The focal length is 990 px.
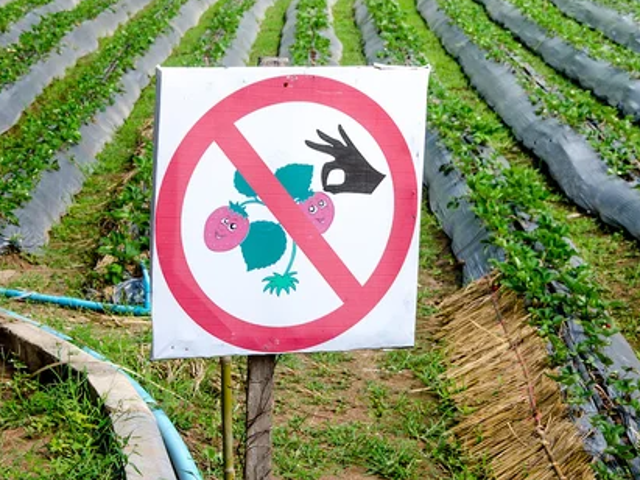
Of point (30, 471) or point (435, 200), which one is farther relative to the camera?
point (435, 200)

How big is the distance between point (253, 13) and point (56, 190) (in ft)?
34.5

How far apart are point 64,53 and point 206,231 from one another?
11565mm

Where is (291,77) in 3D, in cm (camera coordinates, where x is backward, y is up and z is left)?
(-267, 44, 8)

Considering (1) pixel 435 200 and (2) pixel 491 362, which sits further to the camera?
(1) pixel 435 200

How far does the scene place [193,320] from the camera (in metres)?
2.67

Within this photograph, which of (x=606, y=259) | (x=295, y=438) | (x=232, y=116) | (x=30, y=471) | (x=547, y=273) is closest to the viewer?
(x=232, y=116)

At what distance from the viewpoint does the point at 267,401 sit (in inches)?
111

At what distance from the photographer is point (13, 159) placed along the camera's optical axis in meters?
8.74

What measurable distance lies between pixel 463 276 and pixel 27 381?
11.9ft

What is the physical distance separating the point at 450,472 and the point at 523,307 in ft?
4.45

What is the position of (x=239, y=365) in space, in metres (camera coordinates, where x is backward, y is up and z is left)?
(-5.20, -0.66, 0.42)

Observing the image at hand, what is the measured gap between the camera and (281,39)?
16613 mm

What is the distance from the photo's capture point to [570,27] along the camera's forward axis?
49.9 feet

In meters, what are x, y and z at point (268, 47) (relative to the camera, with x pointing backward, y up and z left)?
(-16.09, 3.10, 0.83)

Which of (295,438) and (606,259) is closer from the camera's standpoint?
(295,438)

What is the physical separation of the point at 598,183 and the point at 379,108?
597 cm

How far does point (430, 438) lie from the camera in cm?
492

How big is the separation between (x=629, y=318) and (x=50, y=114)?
6.44m

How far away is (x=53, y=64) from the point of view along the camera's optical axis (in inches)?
506

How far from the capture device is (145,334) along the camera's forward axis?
5397mm

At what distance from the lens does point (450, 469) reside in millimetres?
4645

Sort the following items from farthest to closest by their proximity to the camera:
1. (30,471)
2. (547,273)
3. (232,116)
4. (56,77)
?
(56,77) → (547,273) → (30,471) → (232,116)
